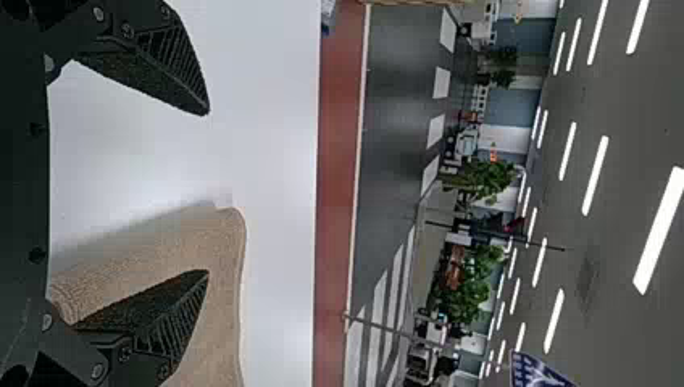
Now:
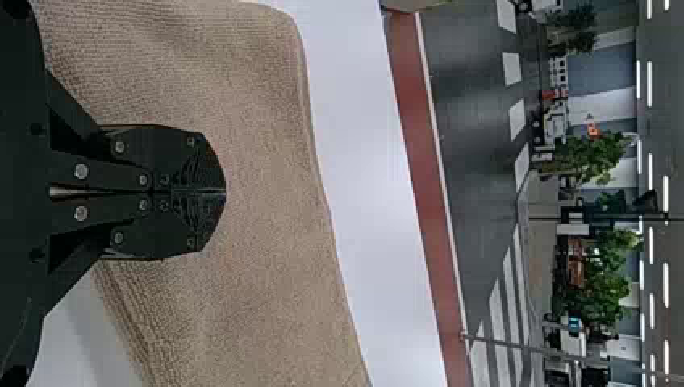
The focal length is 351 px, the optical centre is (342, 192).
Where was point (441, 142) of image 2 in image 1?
[363, 134]
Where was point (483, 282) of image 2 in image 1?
[373, 271]
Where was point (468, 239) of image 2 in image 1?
[368, 229]
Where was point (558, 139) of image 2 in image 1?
[465, 158]
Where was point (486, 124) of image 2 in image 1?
[407, 128]
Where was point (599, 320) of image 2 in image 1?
[460, 318]
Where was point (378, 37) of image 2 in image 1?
[313, 20]
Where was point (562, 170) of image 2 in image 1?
[461, 185]
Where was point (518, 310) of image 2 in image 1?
[398, 300]
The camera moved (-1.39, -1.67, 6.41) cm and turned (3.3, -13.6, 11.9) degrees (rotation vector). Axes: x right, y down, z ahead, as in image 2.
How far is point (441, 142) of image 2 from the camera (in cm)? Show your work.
Same point in image 1: (363, 134)
Lens distortion: small
Corrected for the turn = (363, 134) rotated by (-3.3, 13.6, -11.9) degrees = (437, 141)
Shift in x = 437 − 441 = -4 px, too small to triangulate
Depth by eye ≈ 314.3 cm
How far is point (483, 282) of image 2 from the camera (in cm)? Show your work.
Same point in image 1: (373, 271)
Lens distortion: small
Corrected for the turn = (373, 271) rotated by (-3.3, 13.6, -11.9) degrees = (480, 280)
Shift in x = 480 − 483 = -3 px, too small to triangulate
Depth by eye ≈ 404.9 cm
